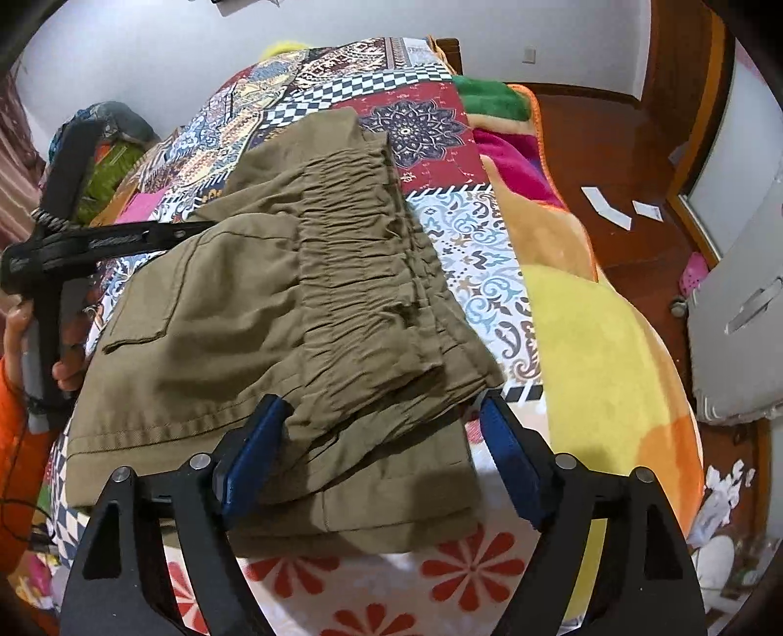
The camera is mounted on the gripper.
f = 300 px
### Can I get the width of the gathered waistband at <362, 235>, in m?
about 0.059 m

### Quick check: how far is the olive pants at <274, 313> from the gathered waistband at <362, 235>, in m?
about 0.058 m

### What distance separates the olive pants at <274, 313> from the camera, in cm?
about 13.2 cm

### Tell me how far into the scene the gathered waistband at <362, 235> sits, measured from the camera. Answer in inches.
about 5.8 in

